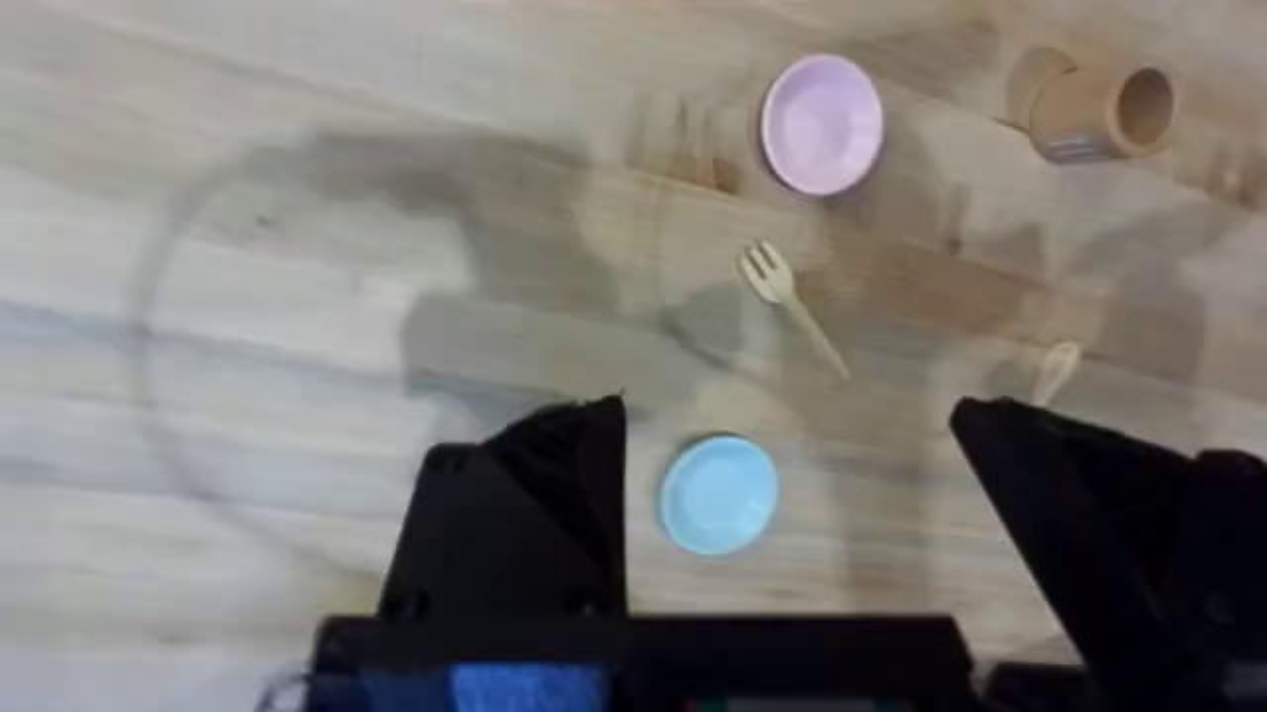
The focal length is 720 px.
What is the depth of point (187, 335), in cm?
36.4
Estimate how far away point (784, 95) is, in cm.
41.8
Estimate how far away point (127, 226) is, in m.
0.349
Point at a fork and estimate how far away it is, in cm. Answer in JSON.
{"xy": [763, 266], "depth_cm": 44.1}
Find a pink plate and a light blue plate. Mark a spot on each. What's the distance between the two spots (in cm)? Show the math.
Pink plate: pixel (820, 111), depth ≈ 42.9 cm
Light blue plate: pixel (719, 491), depth ≈ 46.2 cm
Gap in the image plane ≈ 23.9 cm
Depth gap = 46.2 - 42.9 = 3.3 cm
Total distance = sqrt(gap in the image plane^2 + depth gap^2) = sqrt(23.9^2 + 3.3^2) = 24.1 cm
